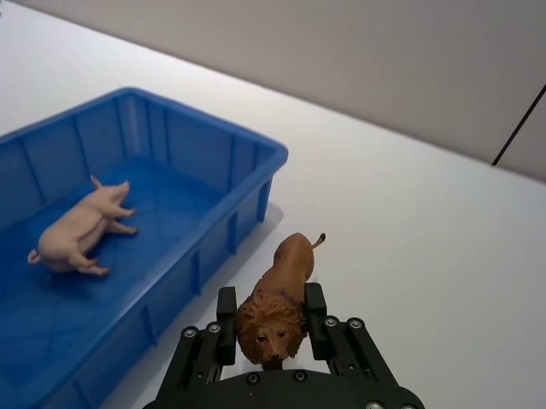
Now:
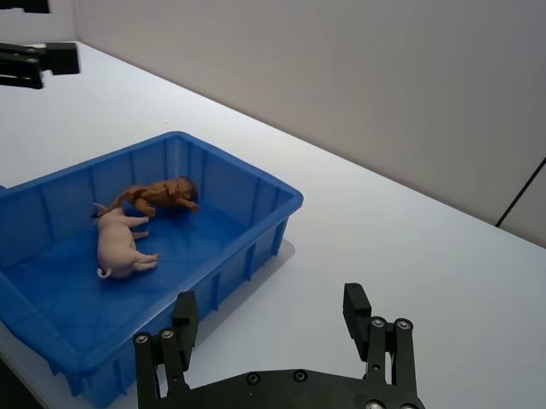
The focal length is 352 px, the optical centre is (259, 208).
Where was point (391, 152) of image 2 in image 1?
[375, 95]
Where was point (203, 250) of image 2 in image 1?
[177, 225]
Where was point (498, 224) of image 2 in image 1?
[495, 163]
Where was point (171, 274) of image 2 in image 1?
[141, 258]
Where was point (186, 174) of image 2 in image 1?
[147, 138]
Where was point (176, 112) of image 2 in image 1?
[130, 72]
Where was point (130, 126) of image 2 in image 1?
[76, 91]
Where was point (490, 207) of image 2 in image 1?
[485, 144]
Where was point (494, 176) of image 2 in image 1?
[490, 111]
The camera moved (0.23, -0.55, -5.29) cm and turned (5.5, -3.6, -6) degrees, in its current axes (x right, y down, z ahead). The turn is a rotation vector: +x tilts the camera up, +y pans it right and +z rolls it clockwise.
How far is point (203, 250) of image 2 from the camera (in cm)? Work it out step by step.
Same point in image 1: (177, 225)
Lens distortion: small
With the camera's turn undone = (177, 225) rotated by (-5.5, 3.6, 6) degrees = (196, 251)
Parallax in x = 196 - 203 = -7 px, too small to triangulate
Depth ~ 36.2 cm
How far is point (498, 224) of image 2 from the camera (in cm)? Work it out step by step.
Same point in image 1: (495, 163)
Lens distortion: small
With the camera's turn undone = (495, 163) rotated by (-5.5, 3.6, 6) degrees = (529, 223)
Parallax in x = 529 - 498 = 31 px
Pixels from centre = 529 - 259 = 270 px
Depth = (focal length * move right - pixels from centre * move ahead) / parallax = (352 * 0.23 - 270 * (-5.29)) / 31 = (80.96 - (-1428.3)) / 31 = 1509.26 / 31 = 48.7 cm
